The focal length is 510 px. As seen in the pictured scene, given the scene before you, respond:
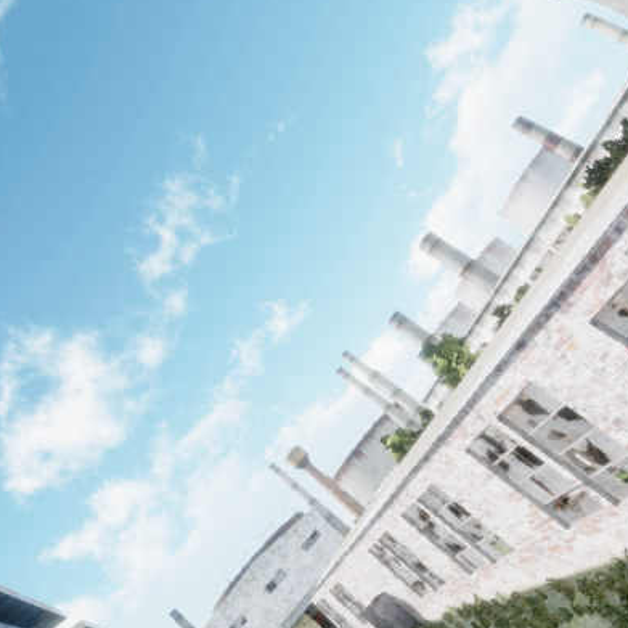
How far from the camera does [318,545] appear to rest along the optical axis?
57986 mm

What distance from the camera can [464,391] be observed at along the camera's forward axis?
15.2 metres

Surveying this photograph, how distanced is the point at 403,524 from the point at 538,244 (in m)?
36.2

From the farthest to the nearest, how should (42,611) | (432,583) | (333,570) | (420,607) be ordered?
(333,570), (420,607), (432,583), (42,611)

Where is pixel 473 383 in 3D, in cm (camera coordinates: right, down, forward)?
(434, 200, 1416)

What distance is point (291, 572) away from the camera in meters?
55.6

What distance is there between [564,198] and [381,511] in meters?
34.8

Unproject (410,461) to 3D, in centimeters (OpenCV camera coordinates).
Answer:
(370, 580, 1937)

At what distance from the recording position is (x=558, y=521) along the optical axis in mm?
12855

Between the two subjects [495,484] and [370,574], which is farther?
[370,574]

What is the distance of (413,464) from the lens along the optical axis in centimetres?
1623

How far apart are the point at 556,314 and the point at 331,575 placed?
2578 cm

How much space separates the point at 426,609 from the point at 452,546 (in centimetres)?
351

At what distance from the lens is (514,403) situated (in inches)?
636

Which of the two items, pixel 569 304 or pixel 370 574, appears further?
pixel 370 574

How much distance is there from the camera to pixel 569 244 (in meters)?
12.8

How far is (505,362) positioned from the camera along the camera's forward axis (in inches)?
438

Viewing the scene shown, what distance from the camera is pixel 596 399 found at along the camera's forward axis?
10.1 meters

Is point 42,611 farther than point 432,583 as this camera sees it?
No

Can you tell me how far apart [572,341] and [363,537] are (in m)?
16.1

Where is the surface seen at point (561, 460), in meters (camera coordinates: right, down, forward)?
(5.69, 3.44, 11.73)

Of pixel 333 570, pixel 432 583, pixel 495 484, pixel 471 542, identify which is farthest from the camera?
pixel 333 570

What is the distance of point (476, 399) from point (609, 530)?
171 inches
